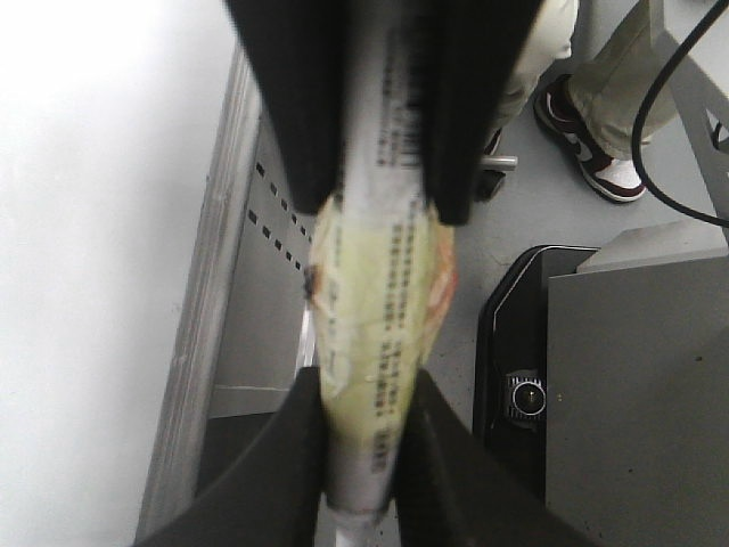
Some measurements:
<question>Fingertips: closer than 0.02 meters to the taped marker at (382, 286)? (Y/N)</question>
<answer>N.</answer>
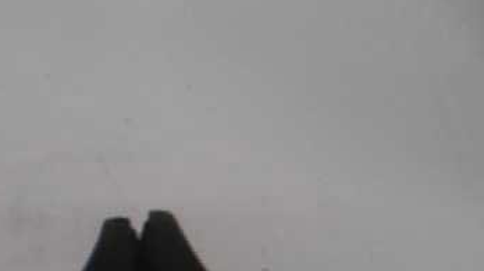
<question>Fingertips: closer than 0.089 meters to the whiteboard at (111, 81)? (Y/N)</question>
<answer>N.</answer>
